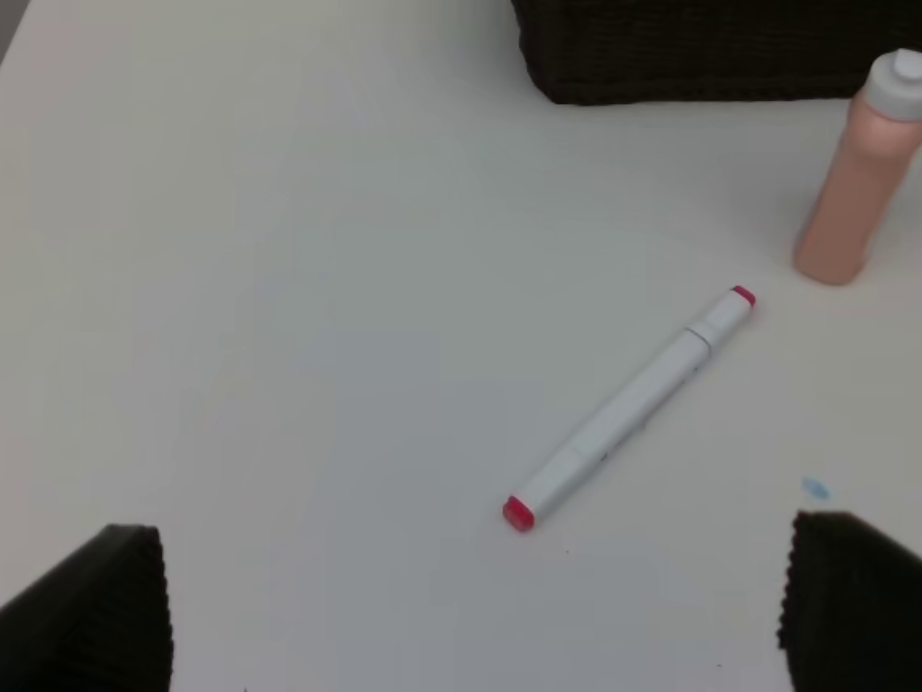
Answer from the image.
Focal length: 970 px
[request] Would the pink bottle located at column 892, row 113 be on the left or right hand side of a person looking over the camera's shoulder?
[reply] Right
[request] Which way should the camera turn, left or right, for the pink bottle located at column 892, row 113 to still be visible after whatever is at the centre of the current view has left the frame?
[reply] Right
